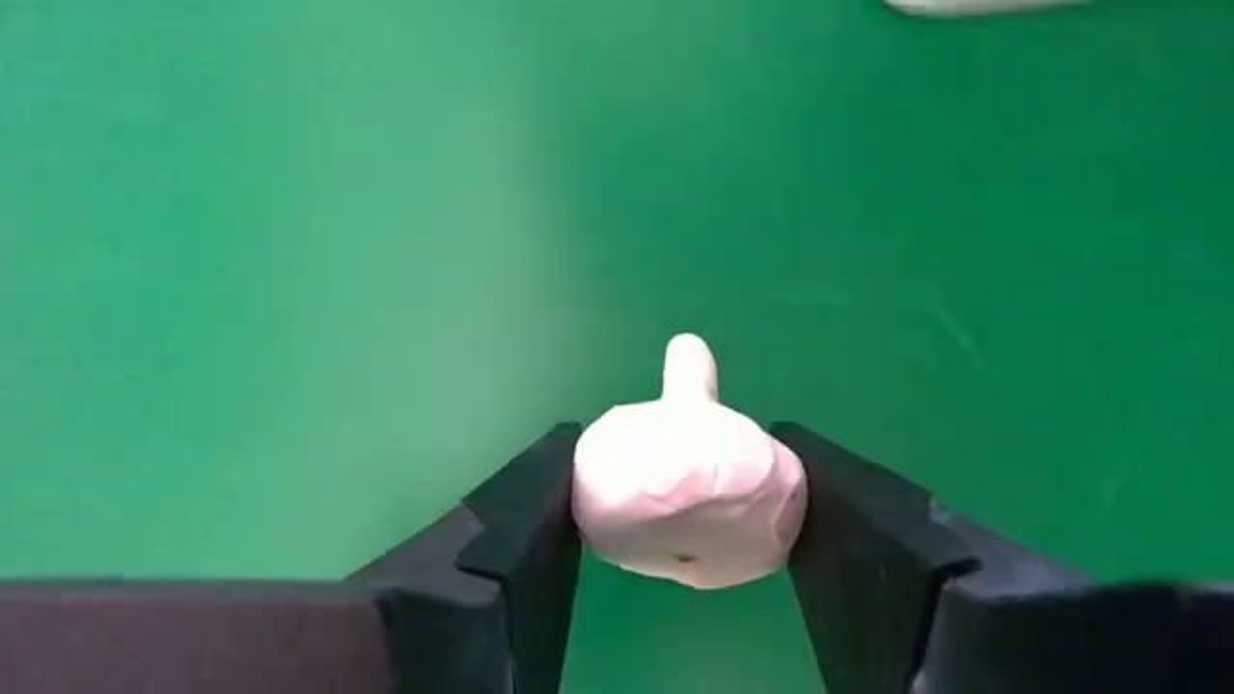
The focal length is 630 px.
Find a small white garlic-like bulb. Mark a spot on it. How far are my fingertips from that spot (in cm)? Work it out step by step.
Where the fingertips would meet: at (680, 463), depth ≈ 11.0 cm
Small white garlic-like bulb: at (685, 484), depth ≈ 8.2 cm
Forward = object depth - fingertip depth = 8.2 - 11.0 = -2.8 cm
Right of the fingertips ≈ -0.2 cm
Down from the fingertips ≈ -0.2 cm
Total distance = √(forward² + right² + down²) = √((-2.8)² + (-0.2)² + (-0.2)²) = 2.8 cm
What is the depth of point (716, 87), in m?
0.161
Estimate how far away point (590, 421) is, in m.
0.143
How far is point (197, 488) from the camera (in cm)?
13.5
